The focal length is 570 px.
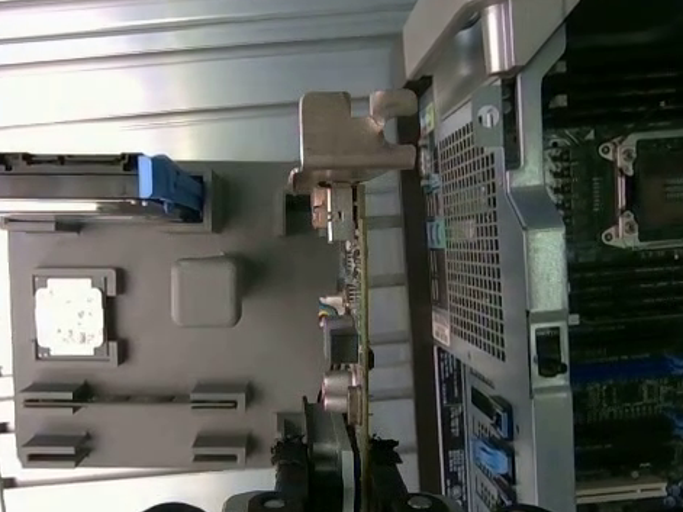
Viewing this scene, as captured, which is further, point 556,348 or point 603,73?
point 603,73

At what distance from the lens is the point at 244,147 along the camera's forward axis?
382 millimetres

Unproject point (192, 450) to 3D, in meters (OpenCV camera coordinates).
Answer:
(-0.097, 0.126, 0.358)

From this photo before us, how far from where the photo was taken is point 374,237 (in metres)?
0.391

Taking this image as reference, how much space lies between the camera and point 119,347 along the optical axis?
365 mm

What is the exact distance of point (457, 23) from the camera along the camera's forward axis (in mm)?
250

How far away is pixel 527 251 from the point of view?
22.7cm

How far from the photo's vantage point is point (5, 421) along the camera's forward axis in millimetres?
375

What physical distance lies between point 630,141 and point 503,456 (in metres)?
0.236

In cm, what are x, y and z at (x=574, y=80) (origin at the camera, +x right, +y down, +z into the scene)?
(14.6, -11.0, 37.6)

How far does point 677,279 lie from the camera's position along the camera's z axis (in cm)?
38.8

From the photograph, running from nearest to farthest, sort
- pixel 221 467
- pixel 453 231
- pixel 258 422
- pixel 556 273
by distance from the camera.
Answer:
pixel 556 273, pixel 453 231, pixel 221 467, pixel 258 422

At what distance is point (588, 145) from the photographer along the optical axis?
15.02 inches

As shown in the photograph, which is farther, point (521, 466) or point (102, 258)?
point (102, 258)

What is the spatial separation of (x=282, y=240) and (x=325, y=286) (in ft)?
0.140

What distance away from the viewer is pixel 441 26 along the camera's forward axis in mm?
263

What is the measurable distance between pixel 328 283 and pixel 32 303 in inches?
7.73

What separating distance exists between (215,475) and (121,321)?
0.413ft

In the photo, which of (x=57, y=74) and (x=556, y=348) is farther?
(x=57, y=74)

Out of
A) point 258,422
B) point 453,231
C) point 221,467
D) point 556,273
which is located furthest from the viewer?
point 258,422

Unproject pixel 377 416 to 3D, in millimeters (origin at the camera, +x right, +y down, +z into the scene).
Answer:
(25, 113, 395)

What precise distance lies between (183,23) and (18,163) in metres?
0.194

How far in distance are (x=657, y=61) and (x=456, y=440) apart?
27.7 cm
